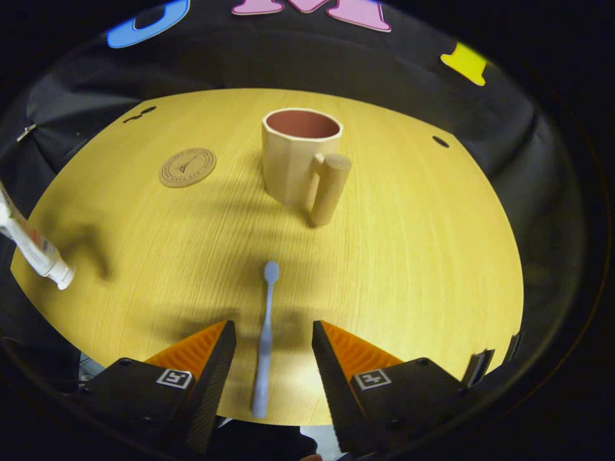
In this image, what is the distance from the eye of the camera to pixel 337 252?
0.688ft

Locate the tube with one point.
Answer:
[24, 233]

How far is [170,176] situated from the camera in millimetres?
243

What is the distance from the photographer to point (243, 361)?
139 millimetres

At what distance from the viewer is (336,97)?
478 mm

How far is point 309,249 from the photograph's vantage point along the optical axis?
20.8cm

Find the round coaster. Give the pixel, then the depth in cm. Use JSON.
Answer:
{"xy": [188, 167], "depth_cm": 25.6}

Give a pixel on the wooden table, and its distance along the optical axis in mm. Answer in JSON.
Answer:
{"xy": [408, 256], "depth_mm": 218}

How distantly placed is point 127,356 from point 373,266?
28.6 cm

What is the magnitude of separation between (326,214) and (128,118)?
71.0 centimetres

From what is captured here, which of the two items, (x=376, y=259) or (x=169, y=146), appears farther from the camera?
(x=169, y=146)

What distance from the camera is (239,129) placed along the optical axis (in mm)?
324

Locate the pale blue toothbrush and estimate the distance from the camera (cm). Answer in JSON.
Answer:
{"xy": [264, 333], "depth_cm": 15.4}

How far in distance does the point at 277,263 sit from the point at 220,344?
0.107 meters

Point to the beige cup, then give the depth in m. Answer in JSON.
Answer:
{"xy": [298, 157], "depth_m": 0.175}

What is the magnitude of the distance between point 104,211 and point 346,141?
420 mm

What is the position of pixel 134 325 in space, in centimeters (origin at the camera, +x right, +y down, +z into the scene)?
(-17.0, 11.1, 13.1)

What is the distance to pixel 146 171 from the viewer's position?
243 mm

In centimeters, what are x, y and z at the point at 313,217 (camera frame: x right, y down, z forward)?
(0.6, -1.5, 20.6)

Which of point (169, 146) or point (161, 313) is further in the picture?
point (169, 146)

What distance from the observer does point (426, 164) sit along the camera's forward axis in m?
0.339
